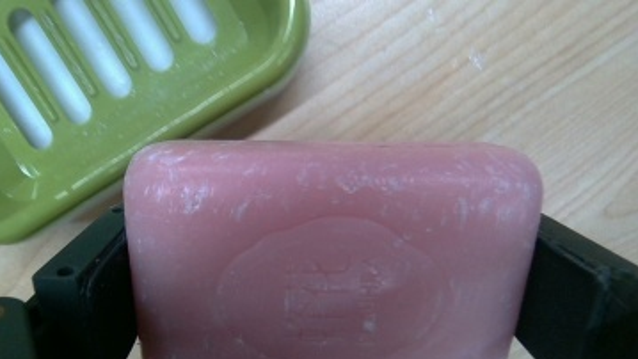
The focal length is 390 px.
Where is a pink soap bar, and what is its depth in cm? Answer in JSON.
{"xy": [331, 255], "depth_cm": 6.3}
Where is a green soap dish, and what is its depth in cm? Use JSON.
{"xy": [48, 84], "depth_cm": 13.5}
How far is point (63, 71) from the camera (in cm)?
13.4
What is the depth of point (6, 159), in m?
0.137
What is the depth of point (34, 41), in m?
0.132
